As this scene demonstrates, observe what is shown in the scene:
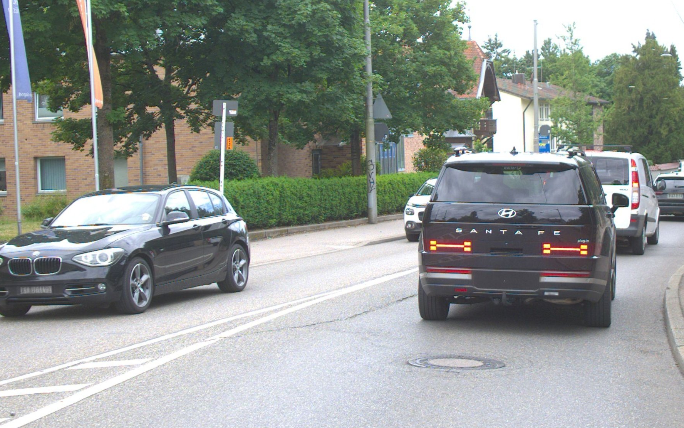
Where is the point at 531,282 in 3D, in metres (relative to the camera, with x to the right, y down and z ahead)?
(1.73, 0.62, 12.09)

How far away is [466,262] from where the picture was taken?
12.1 meters

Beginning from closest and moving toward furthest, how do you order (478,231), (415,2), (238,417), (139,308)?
1. (238,417)
2. (478,231)
3. (139,308)
4. (415,2)

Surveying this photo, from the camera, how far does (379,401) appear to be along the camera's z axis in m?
9.12

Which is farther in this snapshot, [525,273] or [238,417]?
[525,273]

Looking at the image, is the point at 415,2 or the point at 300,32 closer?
the point at 300,32

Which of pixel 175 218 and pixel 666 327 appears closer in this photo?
pixel 666 327

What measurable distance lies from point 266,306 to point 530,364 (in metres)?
4.78

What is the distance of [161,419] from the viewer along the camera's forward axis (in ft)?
27.2

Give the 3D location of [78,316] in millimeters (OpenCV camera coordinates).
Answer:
(-2970, 1148, 14844)

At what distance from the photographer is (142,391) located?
9286mm

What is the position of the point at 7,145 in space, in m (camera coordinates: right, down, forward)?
(-14.15, -2.88, 55.73)

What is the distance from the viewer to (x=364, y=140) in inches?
2034

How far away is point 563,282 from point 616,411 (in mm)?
3223

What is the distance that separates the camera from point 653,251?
24.2 m

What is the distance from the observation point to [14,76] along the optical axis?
32.9m

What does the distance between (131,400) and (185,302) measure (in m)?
6.89

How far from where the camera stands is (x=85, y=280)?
1437cm

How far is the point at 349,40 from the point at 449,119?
15.4 meters

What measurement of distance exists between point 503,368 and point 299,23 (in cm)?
2521

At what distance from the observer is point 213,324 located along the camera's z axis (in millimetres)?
13158

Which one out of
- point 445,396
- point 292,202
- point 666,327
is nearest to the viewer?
point 445,396

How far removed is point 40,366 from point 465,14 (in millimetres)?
42636
